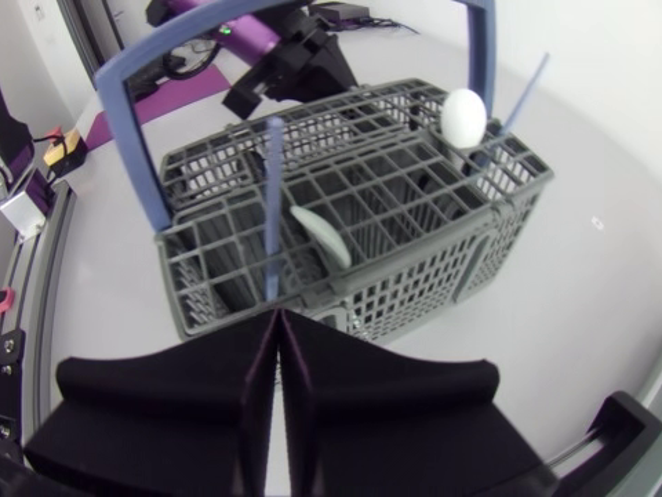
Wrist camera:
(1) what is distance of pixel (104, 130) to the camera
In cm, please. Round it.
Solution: about 52 centimetres
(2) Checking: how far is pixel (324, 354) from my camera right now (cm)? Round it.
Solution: about 6 centimetres
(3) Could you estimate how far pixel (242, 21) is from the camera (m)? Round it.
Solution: about 0.17 metres
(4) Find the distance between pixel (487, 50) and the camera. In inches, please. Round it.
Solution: about 6 inches
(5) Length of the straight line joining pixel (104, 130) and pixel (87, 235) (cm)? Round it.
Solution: about 36 centimetres
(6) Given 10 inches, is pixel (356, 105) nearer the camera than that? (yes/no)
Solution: yes
